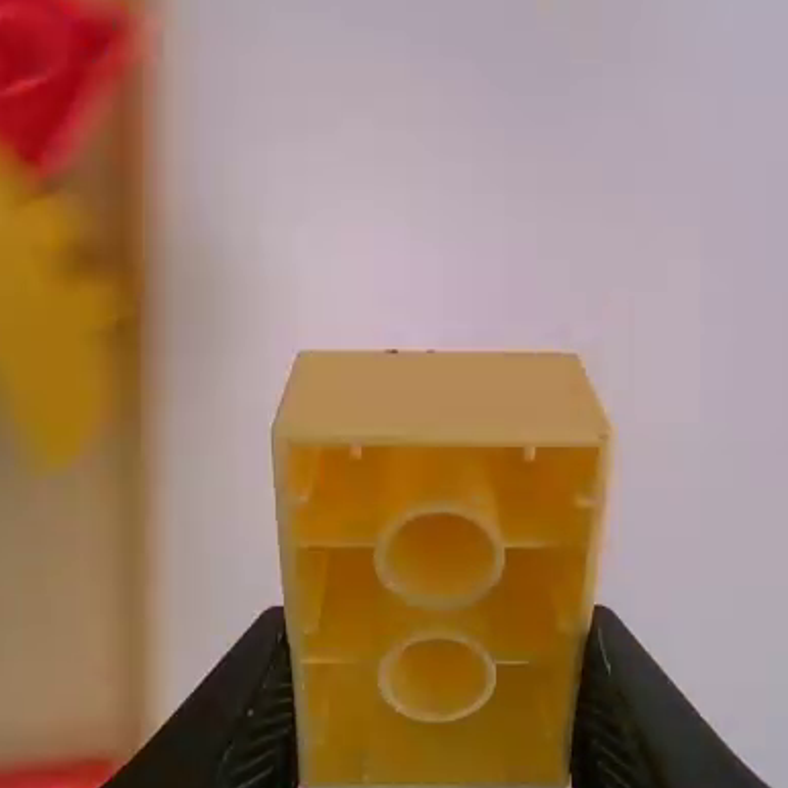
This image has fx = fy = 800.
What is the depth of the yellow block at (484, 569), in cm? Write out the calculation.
True size ≈ 3.2 cm
Edge pixels: (281, 568), (595, 571)
Size in pixels = √((595 - 281)² + (571 - 568)²) = 314 px
Depth = focal length × true size / size in pixels = 800 × 3.2 / 314 = 8.2 cm
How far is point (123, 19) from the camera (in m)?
0.155
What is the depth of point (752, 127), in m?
0.231
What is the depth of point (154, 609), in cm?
19.1
